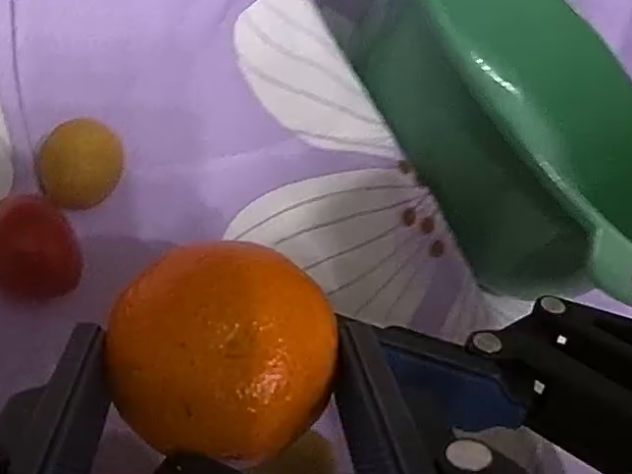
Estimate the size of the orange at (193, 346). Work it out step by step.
Physical size ~ 4.3 cm
Edge pixels: (107, 337), (335, 362)
Apparent size = sqrt((335 - 107)**2 + (362 - 337)**2) = 229 px
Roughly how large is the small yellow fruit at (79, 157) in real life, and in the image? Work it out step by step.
Physical size ~ 2.8 cm
Edge pixels: (79, 118), (79, 209)
Apparent size = 209 - 118 = 91 px
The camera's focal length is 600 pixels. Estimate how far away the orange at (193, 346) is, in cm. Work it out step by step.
Depth = focal length * physical size / apparent size = 600 * 4.3 / 229 = 11.3 cm
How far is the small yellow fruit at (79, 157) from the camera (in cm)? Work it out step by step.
Depth = focal length * physical size / apparent size = 600 * 2.8 / 91 = 18.5 cm
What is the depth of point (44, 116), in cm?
19.7
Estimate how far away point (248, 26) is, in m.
0.24
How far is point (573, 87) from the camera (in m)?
0.33
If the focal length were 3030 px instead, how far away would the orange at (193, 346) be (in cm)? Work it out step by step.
Depth = focal length * physical size / apparent size = 3030 * 4.3 / 229 = 56.9 cm
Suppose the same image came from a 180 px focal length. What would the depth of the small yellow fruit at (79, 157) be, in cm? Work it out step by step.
Depth = focal length * physical size / apparent size = 180 * 2.8 / 91 = 5.5 cm
